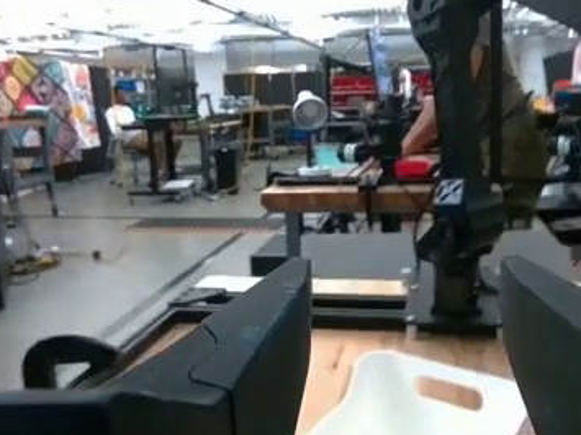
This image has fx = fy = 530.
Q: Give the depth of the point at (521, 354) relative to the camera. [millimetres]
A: Approximately 90 millimetres.
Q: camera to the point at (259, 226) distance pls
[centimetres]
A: Approximately 462.4 centimetres.
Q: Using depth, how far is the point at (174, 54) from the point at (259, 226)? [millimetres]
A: Approximately 2303 millimetres.
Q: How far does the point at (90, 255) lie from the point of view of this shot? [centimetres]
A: Approximately 414.7 centimetres.
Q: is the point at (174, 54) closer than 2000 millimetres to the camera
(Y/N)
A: N.
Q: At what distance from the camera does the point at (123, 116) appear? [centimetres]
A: Approximately 582.2 centimetres.
